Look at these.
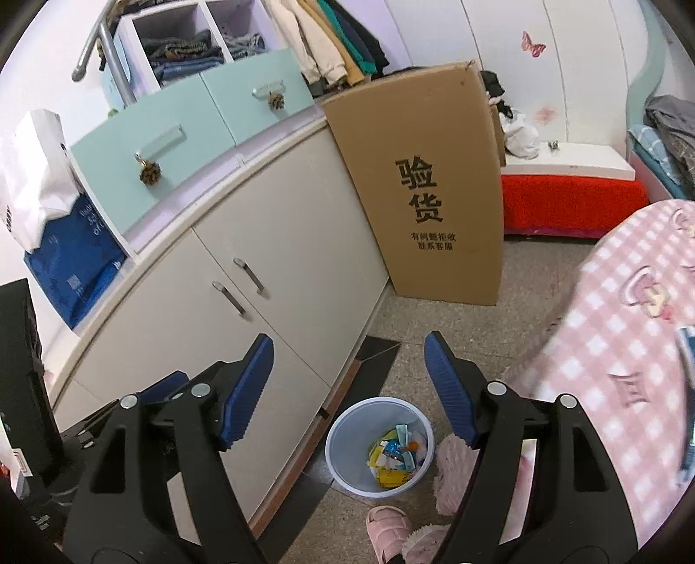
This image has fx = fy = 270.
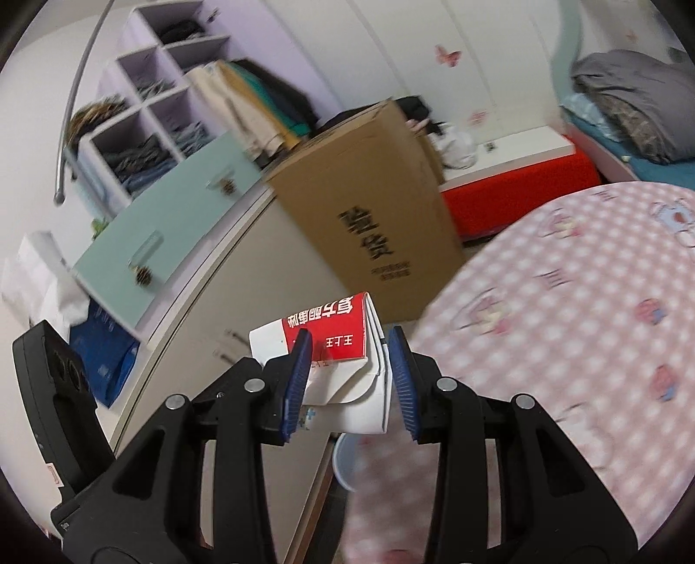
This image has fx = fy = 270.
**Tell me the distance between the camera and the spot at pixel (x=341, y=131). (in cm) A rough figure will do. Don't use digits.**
seventy-three centimetres

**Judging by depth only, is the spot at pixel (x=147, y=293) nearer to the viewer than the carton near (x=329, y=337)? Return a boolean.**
false

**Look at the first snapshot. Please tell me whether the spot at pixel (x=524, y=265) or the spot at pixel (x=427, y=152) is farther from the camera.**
the spot at pixel (x=524, y=265)

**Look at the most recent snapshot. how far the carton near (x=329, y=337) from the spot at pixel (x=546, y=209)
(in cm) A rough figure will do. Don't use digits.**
thirty centimetres

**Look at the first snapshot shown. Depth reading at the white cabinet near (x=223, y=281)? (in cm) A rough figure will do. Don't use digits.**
fifty-two centimetres

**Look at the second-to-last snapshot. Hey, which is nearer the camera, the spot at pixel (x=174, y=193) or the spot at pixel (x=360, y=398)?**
the spot at pixel (x=174, y=193)

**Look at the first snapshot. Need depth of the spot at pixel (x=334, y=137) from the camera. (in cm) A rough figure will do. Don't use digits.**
seventy-eight centimetres

